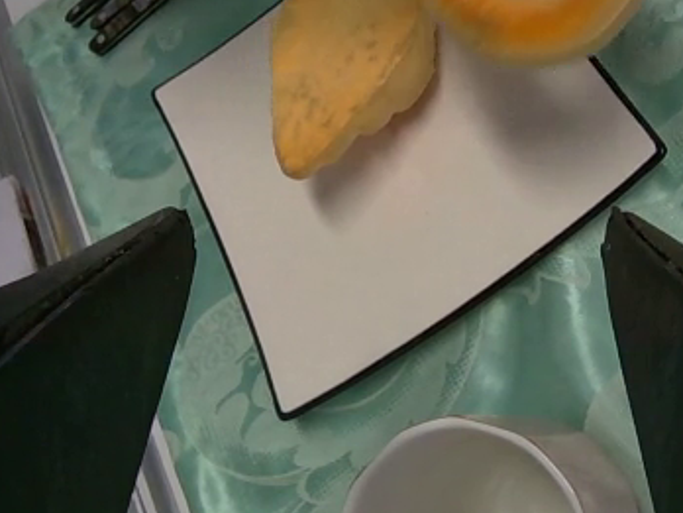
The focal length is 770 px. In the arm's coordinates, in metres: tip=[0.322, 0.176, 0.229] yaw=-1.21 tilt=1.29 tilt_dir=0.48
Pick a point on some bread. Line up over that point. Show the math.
Bread: at (354, 32)
Going straight down, the gripper lands at: (600, 349)
Gap right in the picture ≈ -0.096 m
Gap up in the picture ≈ 0.145 m
Picture right, in the arm's axes = (cos(yaw), sin(yaw)) = (cos(-1.21), sin(-1.21)) = (0.353, -0.936)
Picture up, in the arm's axes = (-sin(yaw), cos(yaw)) = (0.936, 0.353)
Move = gap right × picture right + gap up × picture up = -0.096 × (0.353, -0.936) + 0.145 × (0.936, 0.353) = (0.102, 0.141) m
New position = tip + move = (0.322, 0.176) + (0.102, 0.141) = (0.424, 0.317) m
Length of the move = √(0.102² + 0.141²) = 0.174 m
Lined up already (within 0.02 m)? 0.174 ≥ 0.02, so no
